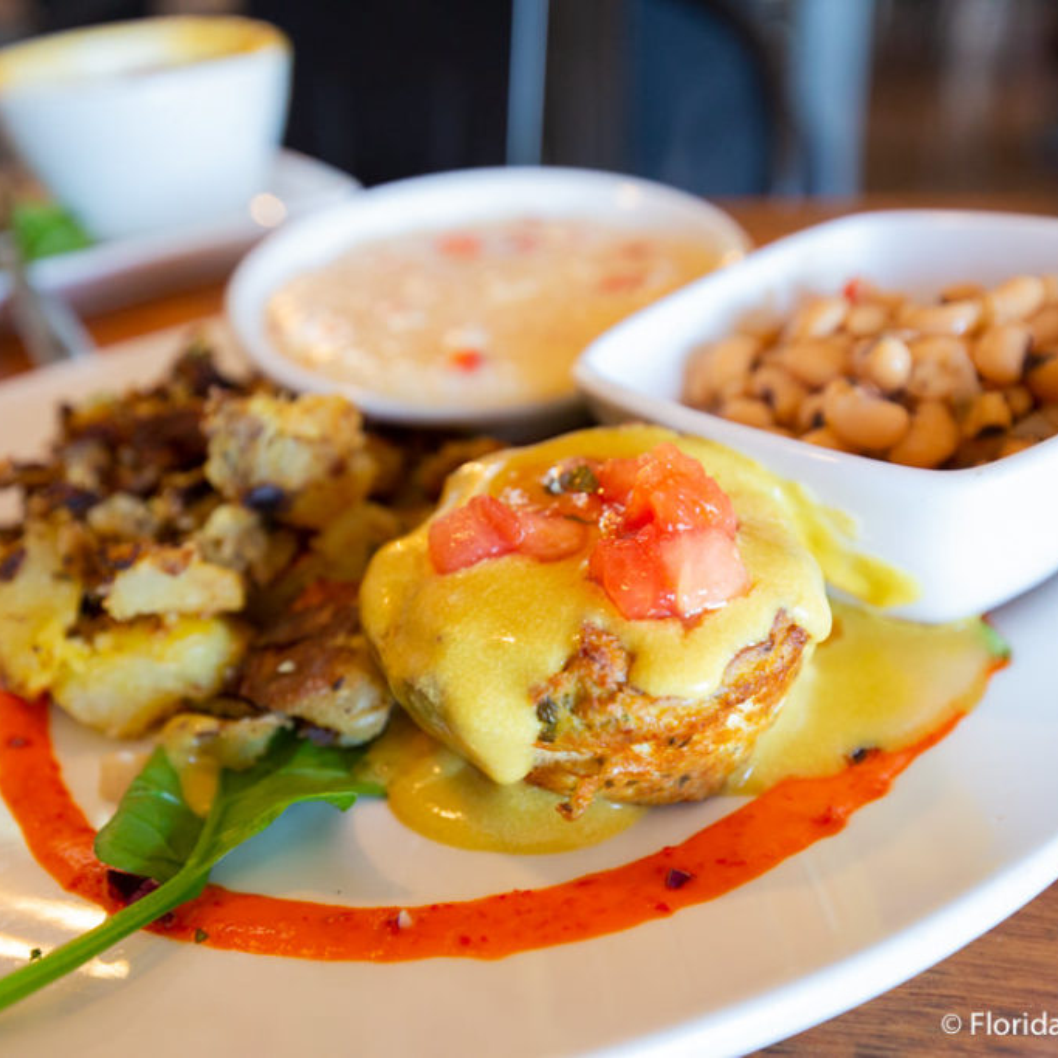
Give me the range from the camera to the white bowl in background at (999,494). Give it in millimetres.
236 millimetres
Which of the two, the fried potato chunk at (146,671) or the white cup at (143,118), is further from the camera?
the white cup
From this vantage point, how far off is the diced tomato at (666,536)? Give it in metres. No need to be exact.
0.22 metres
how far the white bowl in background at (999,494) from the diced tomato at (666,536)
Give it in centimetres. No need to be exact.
6 centimetres
